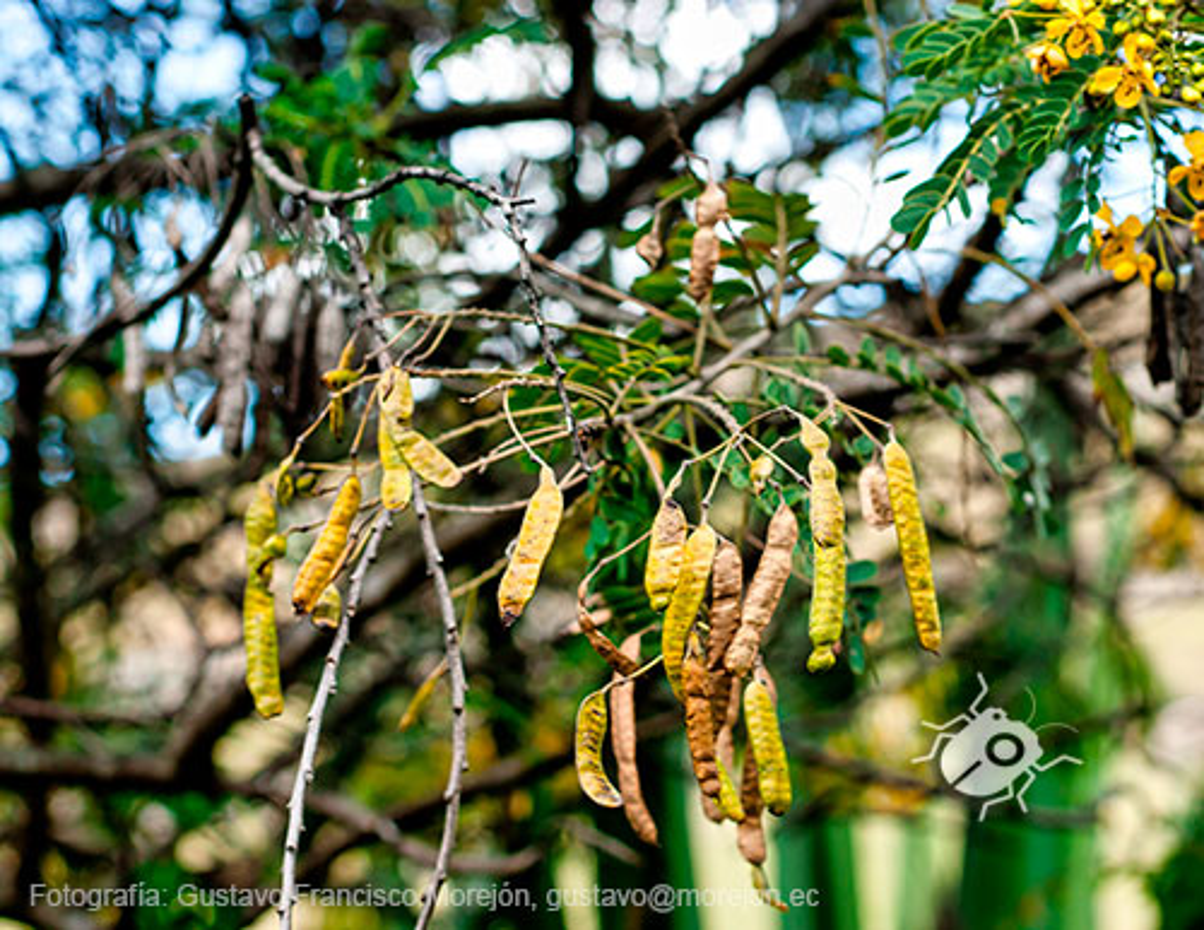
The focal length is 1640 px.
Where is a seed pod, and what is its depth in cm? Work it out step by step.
Pixel: (913, 545)
Edge pixels: (892, 439), (933, 651)
Size in pixels = sqrt((933 - 892)^2 + (651 - 439)^2) = 216 px
Actual size ≈ 8.6 cm
Distance = focal length * actual size / size in pixels = 1640 * 8.6 / 216 = 65.3 cm
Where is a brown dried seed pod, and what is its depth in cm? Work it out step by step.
Pixel: (629, 748)
Edge pixels: (624, 639), (639, 837)
Size in pixels = sqrt((639 - 624)^2 + (837 - 639)^2) = 199 px
Actual size ≈ 8.4 cm
Distance = focal length * actual size / size in pixels = 1640 * 8.4 / 199 = 69.2 cm
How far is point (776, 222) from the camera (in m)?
0.90
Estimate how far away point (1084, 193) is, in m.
0.80
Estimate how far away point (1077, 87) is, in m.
0.75
